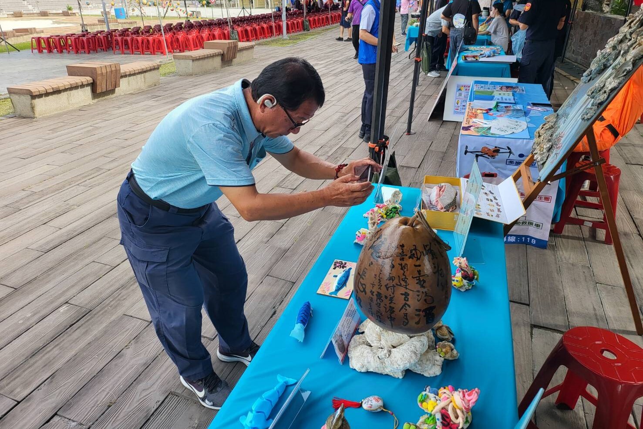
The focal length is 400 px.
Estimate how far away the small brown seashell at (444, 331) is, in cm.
125.6
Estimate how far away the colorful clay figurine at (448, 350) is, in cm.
119.2
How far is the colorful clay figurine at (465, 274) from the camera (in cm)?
149.3
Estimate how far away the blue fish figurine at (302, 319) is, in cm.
131.6
